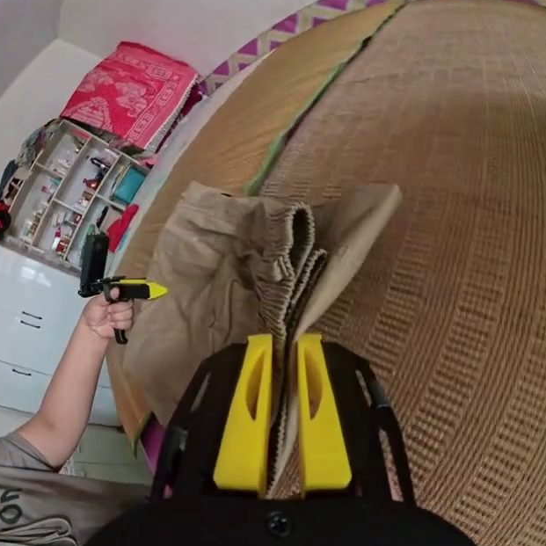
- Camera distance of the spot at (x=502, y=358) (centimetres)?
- 14.2 cm
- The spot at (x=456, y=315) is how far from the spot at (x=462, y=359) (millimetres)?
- 40 mm
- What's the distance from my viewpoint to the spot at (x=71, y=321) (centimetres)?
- 172.4 cm
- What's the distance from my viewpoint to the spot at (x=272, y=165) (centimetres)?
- 51.0 cm
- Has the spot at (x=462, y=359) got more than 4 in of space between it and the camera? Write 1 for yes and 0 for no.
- 1
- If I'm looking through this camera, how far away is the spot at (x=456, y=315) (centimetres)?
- 18.3 cm
